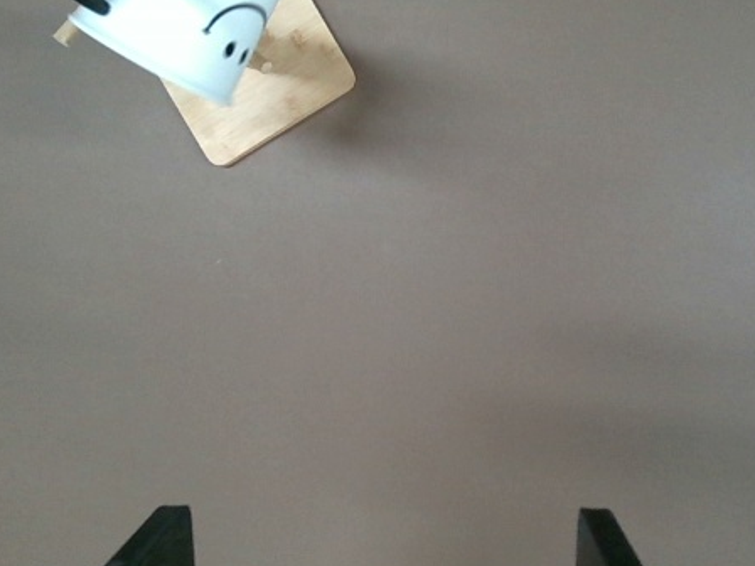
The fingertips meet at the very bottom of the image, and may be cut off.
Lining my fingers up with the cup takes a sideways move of 11.4 cm left.
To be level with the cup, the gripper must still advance 19.3 cm.
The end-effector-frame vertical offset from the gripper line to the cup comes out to 18.6 cm up.
